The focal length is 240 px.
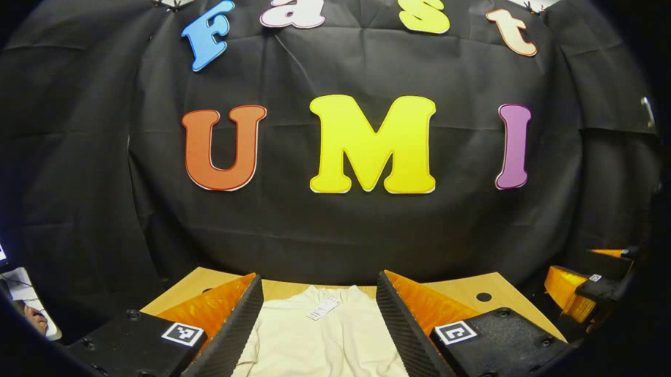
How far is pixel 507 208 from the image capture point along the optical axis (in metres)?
0.579

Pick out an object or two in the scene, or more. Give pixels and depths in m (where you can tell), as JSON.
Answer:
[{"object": "cream long-sleeved garment", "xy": [319, 357]}, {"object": "wooden table", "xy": [495, 291], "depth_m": 0.533}, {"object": "white tag", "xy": [323, 308], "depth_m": 0.554}]

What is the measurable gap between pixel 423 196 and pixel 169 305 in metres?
0.822

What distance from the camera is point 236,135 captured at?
642mm

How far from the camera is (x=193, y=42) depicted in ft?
1.974

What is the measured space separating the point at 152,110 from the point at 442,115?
38.67 inches

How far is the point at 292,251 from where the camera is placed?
0.673m

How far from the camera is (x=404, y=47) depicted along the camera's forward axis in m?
0.555

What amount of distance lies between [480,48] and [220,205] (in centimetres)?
102.5

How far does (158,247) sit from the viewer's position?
748 mm

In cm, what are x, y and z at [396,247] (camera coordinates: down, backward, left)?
(19.1, -63.8, -17.6)

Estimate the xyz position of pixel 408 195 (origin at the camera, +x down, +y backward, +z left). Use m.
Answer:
(0.023, -0.601, -0.194)

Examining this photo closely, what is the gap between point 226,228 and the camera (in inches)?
27.12

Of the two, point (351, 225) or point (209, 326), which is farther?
point (351, 225)

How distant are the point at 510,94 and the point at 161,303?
127.9cm

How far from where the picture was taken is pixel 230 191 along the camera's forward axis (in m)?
0.669

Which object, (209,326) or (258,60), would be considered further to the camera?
(258,60)
